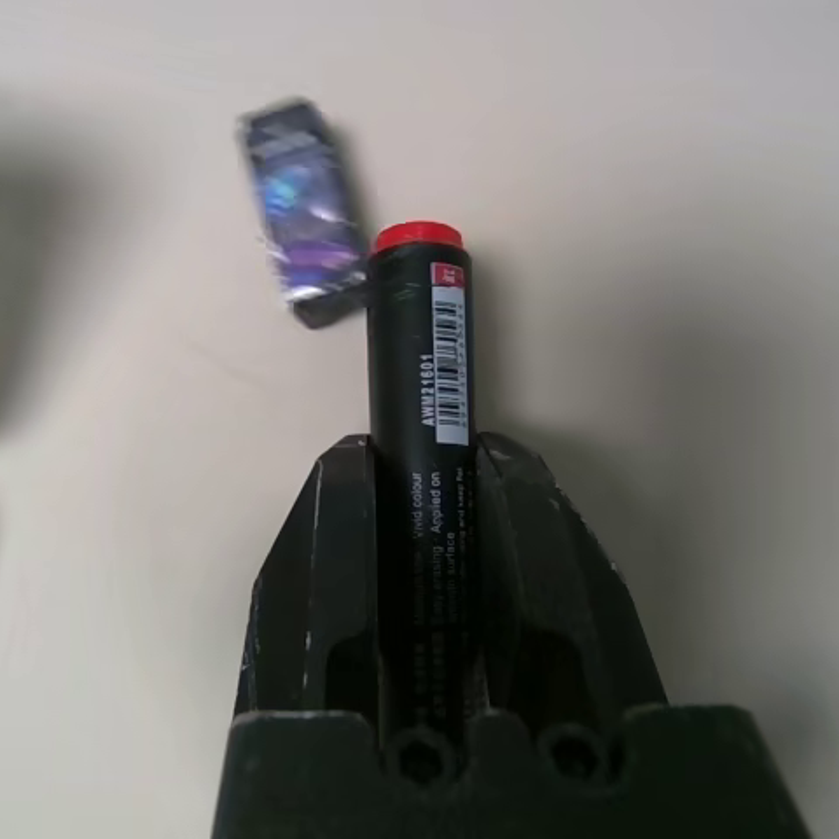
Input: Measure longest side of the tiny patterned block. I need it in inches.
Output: 1.8 inches
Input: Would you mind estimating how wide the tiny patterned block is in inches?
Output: 0.8 inches
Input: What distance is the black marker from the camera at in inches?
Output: 4.5 inches
